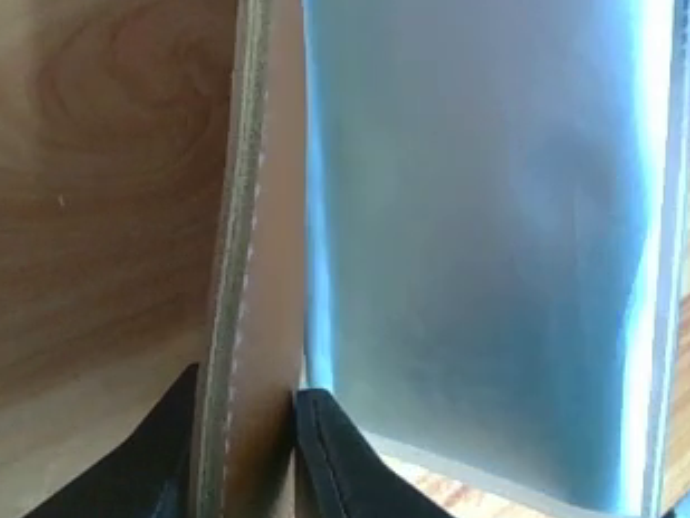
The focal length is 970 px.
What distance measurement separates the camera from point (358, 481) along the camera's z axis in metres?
0.10

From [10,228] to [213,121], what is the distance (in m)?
0.04

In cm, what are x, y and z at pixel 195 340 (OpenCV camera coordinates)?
(-2.6, 1.4, 16.2)

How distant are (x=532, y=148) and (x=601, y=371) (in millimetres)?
33

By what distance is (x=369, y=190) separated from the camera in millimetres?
155

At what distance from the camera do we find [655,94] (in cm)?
13.1

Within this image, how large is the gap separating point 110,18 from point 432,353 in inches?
2.81

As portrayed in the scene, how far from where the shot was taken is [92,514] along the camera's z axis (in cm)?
9.1

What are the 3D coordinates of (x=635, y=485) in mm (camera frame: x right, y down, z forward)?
(42, 33, 144)

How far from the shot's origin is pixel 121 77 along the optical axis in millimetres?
144

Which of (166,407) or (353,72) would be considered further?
(353,72)

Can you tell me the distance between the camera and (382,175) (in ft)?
0.50

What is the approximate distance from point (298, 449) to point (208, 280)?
0.161 ft

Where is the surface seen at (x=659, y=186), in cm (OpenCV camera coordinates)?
(4.2, -1.0, 13.3)

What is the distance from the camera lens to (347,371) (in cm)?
16.5

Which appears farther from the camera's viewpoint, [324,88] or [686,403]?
[686,403]

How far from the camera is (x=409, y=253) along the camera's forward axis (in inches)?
6.04

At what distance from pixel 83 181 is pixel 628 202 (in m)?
0.08

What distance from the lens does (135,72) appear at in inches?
5.76

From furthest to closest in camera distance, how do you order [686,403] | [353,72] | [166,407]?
[686,403] > [353,72] > [166,407]

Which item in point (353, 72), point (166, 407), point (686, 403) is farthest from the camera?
point (686, 403)

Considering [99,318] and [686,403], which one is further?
[686,403]
